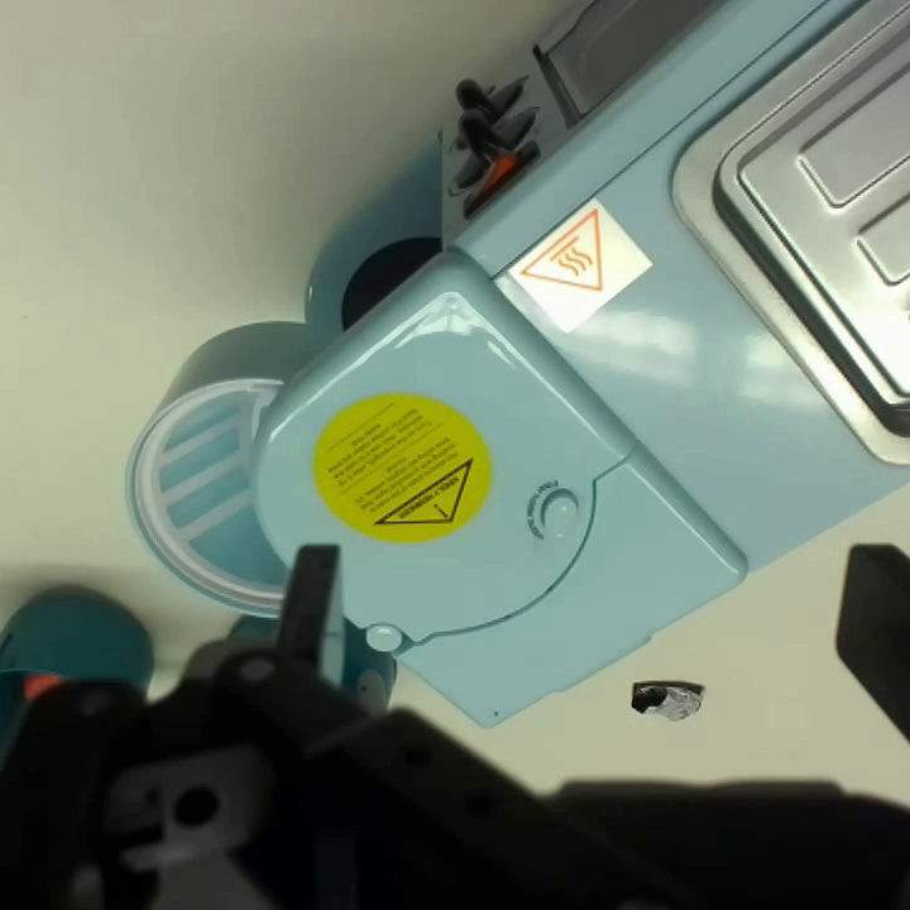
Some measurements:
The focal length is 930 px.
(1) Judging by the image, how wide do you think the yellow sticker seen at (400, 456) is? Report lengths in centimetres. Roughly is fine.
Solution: Around 6 cm
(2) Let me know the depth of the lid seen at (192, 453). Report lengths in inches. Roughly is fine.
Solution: Around 15 in
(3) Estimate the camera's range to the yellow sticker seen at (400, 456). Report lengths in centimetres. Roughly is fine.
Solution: Around 34 cm
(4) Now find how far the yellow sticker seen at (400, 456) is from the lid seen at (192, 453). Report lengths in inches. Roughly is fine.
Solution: Around 4 in
